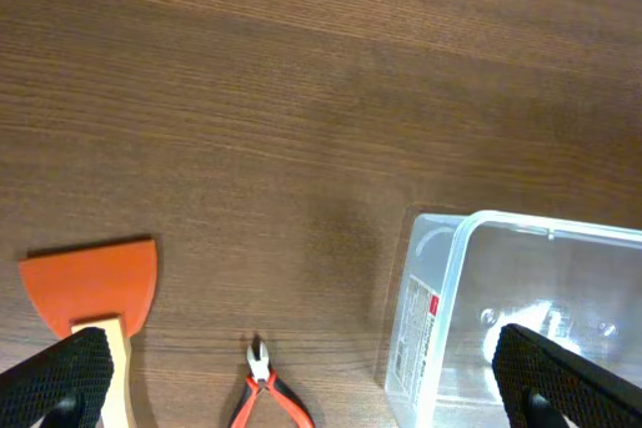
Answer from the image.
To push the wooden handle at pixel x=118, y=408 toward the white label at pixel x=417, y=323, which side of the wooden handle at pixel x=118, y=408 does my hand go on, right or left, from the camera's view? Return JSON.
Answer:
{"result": "left"}
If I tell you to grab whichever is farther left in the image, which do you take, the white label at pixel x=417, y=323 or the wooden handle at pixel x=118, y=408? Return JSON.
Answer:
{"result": "the wooden handle"}
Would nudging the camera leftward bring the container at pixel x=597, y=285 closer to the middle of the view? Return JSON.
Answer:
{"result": "no"}
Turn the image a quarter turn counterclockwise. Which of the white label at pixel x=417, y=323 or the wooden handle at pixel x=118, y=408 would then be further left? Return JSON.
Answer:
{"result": "the white label"}
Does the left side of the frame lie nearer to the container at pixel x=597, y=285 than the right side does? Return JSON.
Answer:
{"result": "no"}
